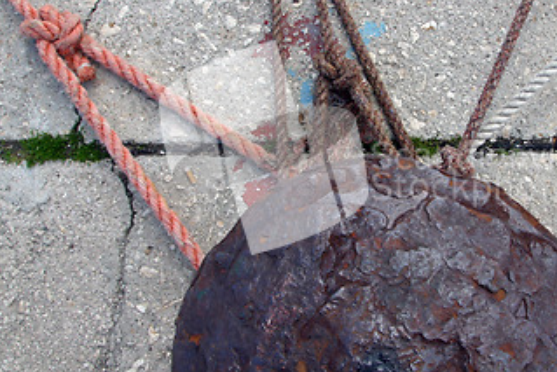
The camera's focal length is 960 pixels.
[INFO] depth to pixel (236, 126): 38.0 in
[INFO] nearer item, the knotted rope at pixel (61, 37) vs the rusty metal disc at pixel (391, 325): The rusty metal disc
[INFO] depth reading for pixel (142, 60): 38.9 in
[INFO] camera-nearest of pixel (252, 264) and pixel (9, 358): Pixel (252, 264)
